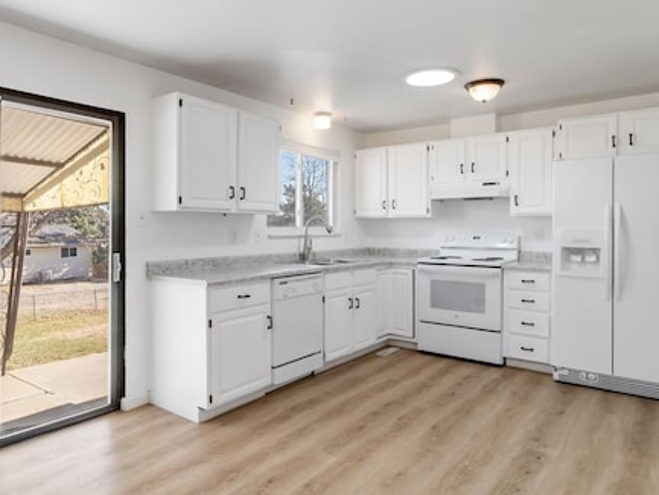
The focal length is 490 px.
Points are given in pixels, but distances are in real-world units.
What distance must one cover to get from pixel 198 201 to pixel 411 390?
86.7 inches

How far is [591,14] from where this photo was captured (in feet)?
9.11

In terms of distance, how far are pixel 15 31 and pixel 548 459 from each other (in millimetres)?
3879

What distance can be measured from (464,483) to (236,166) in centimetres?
256

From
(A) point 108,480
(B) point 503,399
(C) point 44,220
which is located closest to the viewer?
(A) point 108,480

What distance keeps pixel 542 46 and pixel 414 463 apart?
2663 mm

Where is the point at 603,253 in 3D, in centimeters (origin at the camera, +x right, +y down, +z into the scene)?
(209, 4, 401)

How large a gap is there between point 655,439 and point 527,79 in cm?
260

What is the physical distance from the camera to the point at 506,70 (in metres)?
3.69

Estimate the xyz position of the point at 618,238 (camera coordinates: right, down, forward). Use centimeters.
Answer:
(217, -8, 394)

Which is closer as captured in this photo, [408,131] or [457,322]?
[457,322]

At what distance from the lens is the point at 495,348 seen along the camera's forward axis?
4.69 meters

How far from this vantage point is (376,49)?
3.19 m

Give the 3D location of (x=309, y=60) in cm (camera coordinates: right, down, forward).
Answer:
(-15, -130, 334)

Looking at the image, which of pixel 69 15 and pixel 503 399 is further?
pixel 503 399

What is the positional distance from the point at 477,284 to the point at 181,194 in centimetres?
287

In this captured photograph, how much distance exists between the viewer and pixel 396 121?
5326 mm

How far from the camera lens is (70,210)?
3099 millimetres

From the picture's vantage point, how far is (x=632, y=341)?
3.95 metres

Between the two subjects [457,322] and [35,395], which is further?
[457,322]

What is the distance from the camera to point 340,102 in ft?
14.8

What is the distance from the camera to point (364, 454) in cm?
284

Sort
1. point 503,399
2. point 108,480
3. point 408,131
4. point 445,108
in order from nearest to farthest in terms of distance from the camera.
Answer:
1. point 108,480
2. point 503,399
3. point 445,108
4. point 408,131
